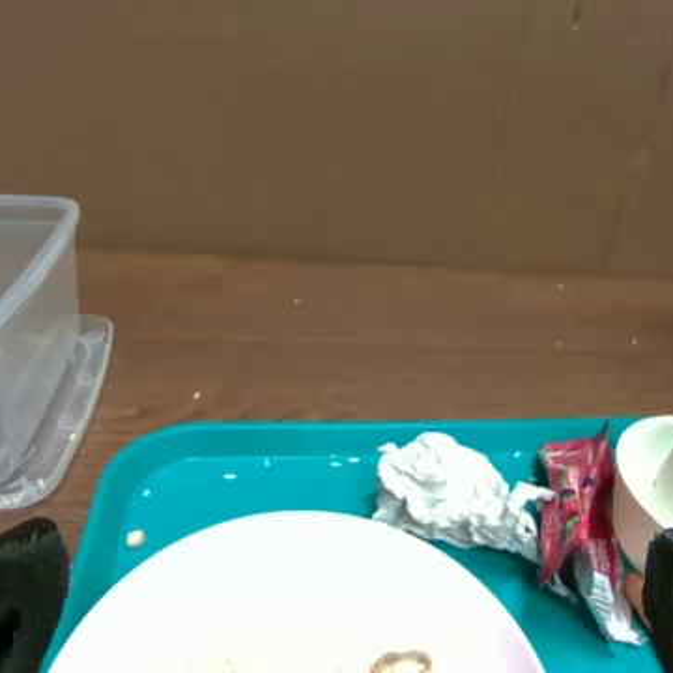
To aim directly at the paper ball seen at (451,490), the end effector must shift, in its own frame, down.
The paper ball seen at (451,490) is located 22 centimeters from the end effector's fingertips.
